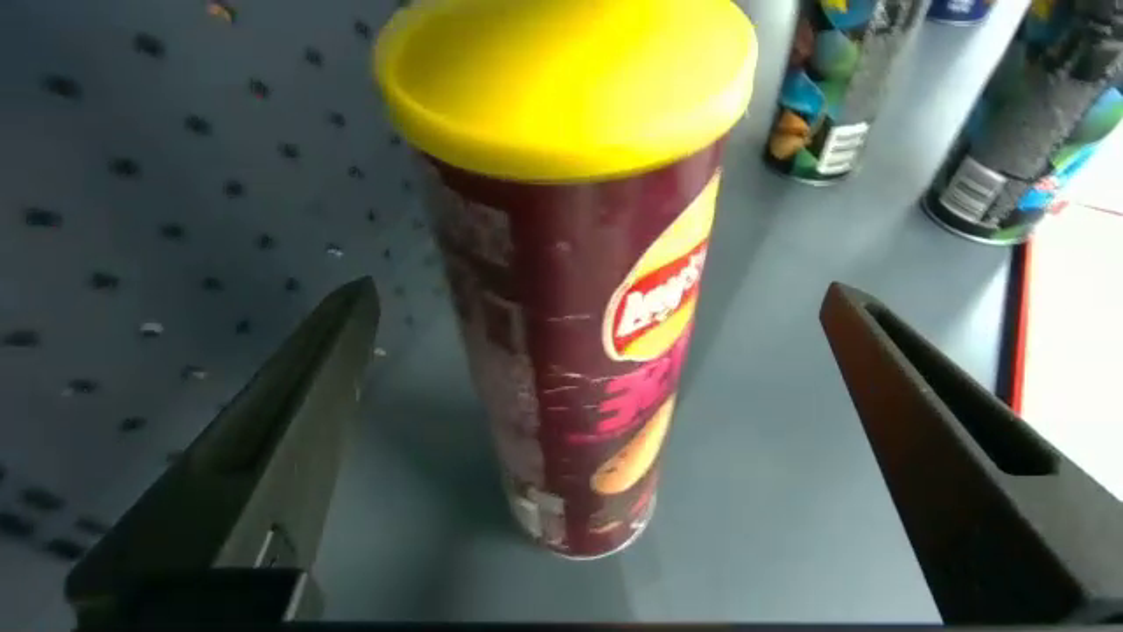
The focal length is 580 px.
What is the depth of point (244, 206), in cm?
21.8
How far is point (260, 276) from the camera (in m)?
0.23
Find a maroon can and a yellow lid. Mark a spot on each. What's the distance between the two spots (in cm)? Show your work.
Maroon can: pixel (574, 257), depth ≈ 10.8 cm
Yellow lid: pixel (548, 90), depth ≈ 9.6 cm
Gap across the image ≈ 2.7 cm
Depth gap = 10.8 − 9.6 = 1.2 cm
Straight-line distance = √(gap across the image² + depth gap²) = √(2.7² + 1.2²) = 3.0 cm
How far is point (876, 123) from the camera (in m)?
0.45
